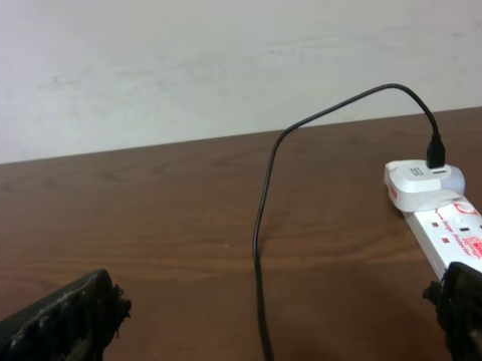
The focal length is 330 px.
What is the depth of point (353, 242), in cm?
33.4
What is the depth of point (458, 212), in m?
0.315
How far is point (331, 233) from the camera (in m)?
0.351
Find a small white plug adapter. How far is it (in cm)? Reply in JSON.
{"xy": [425, 189], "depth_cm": 31.7}
